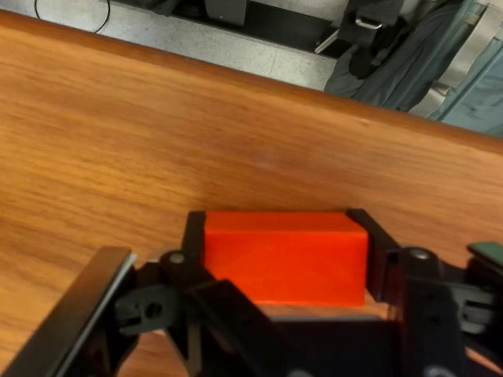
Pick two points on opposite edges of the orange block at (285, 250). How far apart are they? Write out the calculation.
Actual size ≈ 3.8 cm
Edge pixels: (285, 304), (286, 212)
Size in the image = √((286 - 285)² + (304 - 212)²) = 92 px
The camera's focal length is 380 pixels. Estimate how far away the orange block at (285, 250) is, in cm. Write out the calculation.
Depth = focal length · actual size / size in the image = 380 · 3.8 / 92 = 15.7 cm
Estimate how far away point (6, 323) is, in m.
0.195
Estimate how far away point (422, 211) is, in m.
0.170
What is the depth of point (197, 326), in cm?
9.9
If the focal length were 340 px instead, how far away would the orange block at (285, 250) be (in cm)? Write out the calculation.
Depth = focal length · actual size / size in the image = 340 · 3.8 / 92 = 14.0 cm
